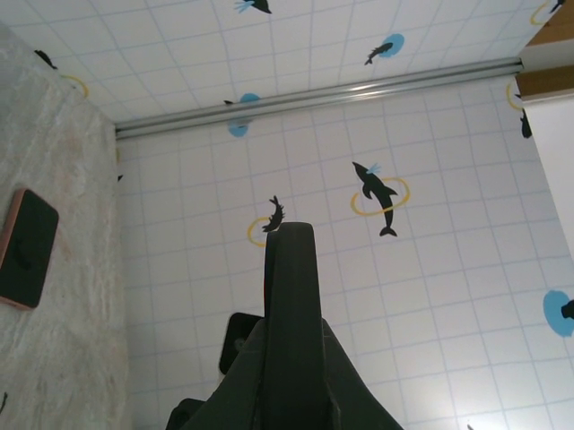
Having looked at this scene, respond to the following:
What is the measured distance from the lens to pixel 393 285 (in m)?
0.751

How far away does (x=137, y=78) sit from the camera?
0.672 meters

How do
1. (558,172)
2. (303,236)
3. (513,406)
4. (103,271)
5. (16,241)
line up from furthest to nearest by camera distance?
(558,172) → (513,406) → (103,271) → (16,241) → (303,236)

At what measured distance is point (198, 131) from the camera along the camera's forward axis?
2.735 feet

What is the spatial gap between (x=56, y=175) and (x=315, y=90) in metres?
0.555

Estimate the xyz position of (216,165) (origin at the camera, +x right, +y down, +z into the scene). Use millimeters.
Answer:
(-161, -119, 816)

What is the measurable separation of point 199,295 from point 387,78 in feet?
2.131

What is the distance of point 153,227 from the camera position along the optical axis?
2.593ft

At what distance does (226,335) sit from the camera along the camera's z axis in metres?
0.236

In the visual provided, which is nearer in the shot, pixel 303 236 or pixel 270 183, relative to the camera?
pixel 303 236

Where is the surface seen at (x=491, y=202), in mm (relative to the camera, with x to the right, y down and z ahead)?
(460, -33, 779)

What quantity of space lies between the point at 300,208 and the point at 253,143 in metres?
0.189

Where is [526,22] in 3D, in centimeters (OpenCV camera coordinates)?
(48.6, -39.3, 70.4)

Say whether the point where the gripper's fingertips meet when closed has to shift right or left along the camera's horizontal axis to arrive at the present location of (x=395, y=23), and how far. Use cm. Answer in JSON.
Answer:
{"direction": "right", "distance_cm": 20.2}

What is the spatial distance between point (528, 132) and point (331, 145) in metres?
0.459

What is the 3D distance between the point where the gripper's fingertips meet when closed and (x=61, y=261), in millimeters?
539

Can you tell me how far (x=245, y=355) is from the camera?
0.072 metres

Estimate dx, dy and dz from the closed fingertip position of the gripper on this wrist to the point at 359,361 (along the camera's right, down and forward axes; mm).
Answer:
(150, 266, 627)

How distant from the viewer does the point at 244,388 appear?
2.38 inches

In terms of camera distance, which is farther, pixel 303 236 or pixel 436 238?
pixel 436 238

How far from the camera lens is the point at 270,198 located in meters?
0.797

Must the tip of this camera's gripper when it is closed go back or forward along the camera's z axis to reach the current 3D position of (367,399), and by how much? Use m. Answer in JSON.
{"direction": "back", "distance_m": 0.038}

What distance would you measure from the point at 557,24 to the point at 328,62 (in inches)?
39.45

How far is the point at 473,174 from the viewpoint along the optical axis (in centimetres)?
79.2

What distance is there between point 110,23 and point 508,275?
888 millimetres

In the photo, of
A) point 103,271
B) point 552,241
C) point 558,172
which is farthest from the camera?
point 558,172

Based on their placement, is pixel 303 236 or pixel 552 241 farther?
pixel 552 241
